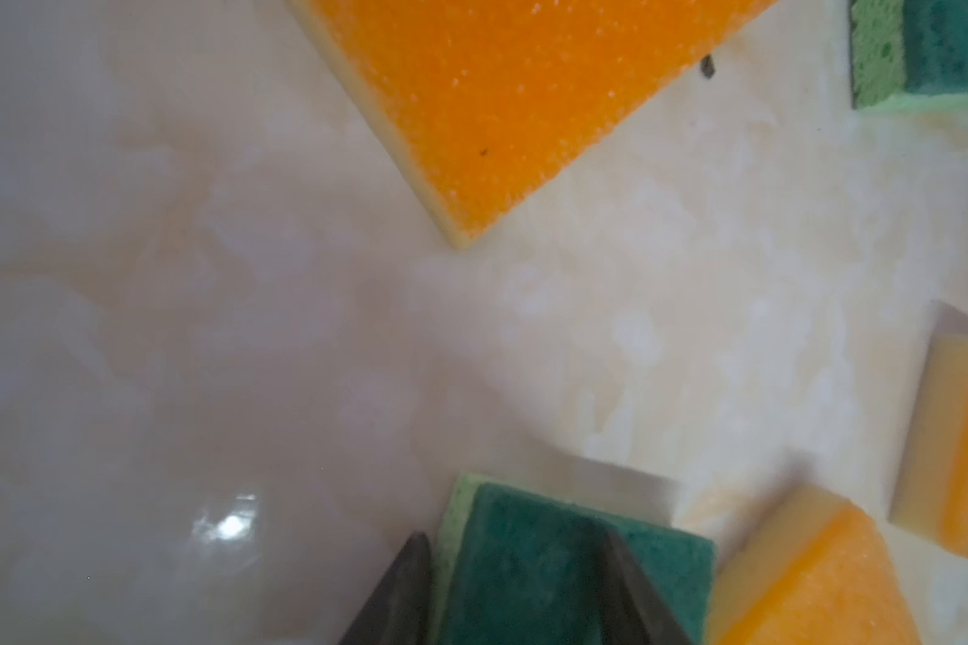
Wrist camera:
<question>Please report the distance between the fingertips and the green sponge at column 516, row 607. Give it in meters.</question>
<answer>0.011 m</answer>
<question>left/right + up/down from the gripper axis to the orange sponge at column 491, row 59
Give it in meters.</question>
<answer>Left by 0.003 m; up by 0.095 m</answer>
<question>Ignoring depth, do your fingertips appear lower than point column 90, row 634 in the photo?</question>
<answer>No</answer>
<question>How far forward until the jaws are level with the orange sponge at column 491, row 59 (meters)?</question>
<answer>0.032 m</answer>
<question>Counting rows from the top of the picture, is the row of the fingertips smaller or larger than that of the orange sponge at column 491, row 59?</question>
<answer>Larger</answer>
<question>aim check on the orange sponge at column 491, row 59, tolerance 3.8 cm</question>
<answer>No</answer>
